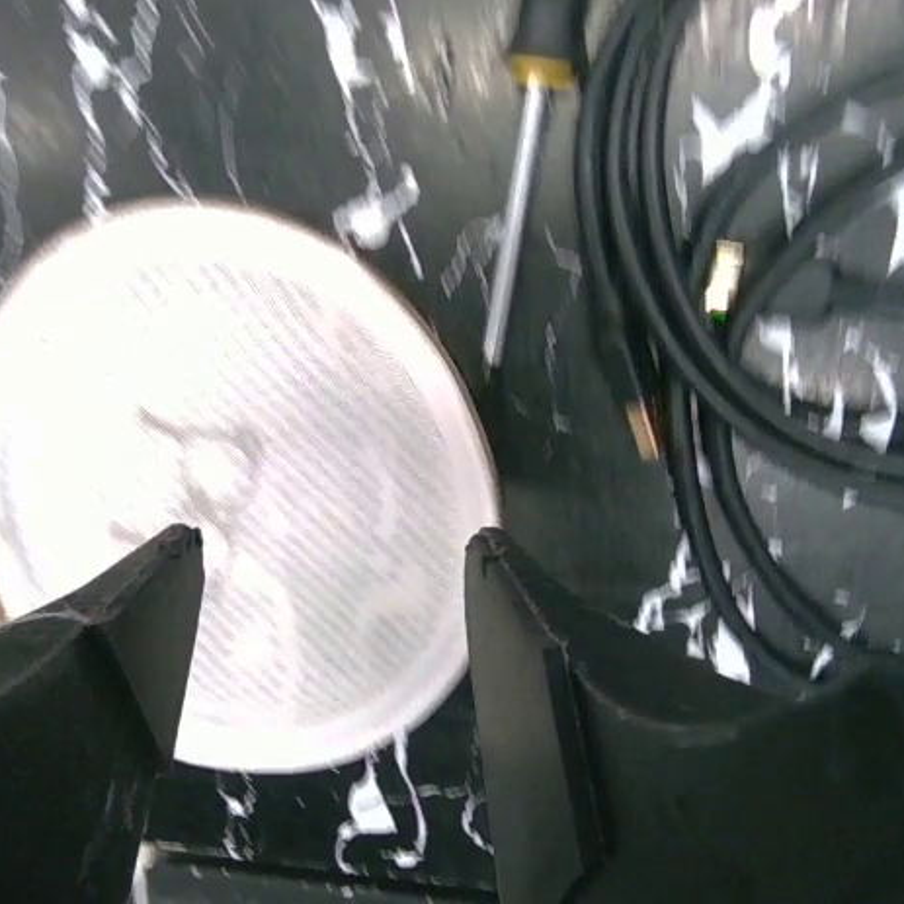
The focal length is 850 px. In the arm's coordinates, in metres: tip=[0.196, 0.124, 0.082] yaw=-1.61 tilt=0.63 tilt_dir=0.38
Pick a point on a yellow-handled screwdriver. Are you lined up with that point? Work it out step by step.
Yellow-handled screwdriver: pixel (545, 45)
Spot straight below the gripper: (419, 429)
Offset right in the picture ≈ 0.028 m
Offset up in the picture ≈ 0.087 m
Picture right, in the arm's axes = (cos(yaw), sin(yaw)) = (cos(-1.61), sin(-1.61)) = (-0.039, -0.999)
Picture up, in the arm's axes = (-sin(yaw), cos(yaw)) = (0.999, -0.039)
Move = offset right × picture right + offset up × picture up = 0.028 × (-0.039, -0.999) + 0.087 × (0.999, -0.039) = (0.086, -0.031) m
Target = tip + move = (0.196, 0.124) + (0.086, -0.031) = (0.282, 0.093) m
Distance to move = √(0.086² + (-0.031)²) = 0.091 m
Lined up (within 0.02 m)? 0.091 ≥ 0.02, so no
